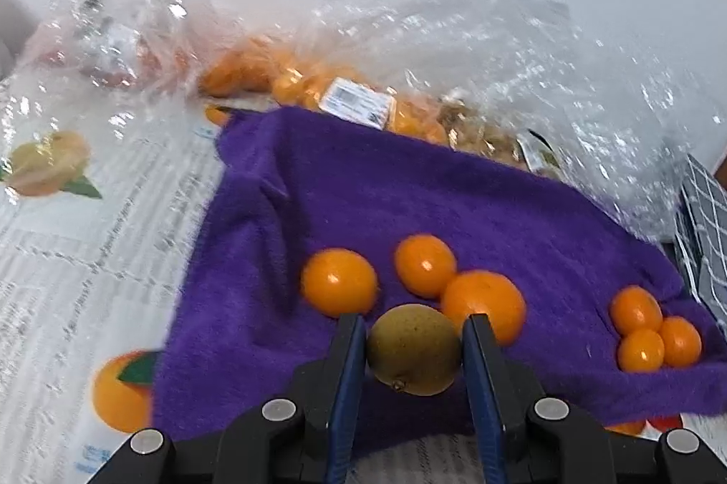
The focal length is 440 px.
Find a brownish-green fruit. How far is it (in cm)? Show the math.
Pixel: (413, 348)
Endpoints: (404, 392), (424, 305)
Span in pixels = √((424 − 404)² + (392 − 305)²) = 89 px
Actual span ≈ 2.5 cm
Distance = focal length × actual span / span in pixels = 440 × 2.5 / 89 = 12.4 cm
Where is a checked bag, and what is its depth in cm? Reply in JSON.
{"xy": [720, 233], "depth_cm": 44.4}
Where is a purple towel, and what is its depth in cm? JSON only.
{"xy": [420, 189], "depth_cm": 33.3}
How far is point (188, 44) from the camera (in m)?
0.280
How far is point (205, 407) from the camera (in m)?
0.127
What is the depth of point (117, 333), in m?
0.148
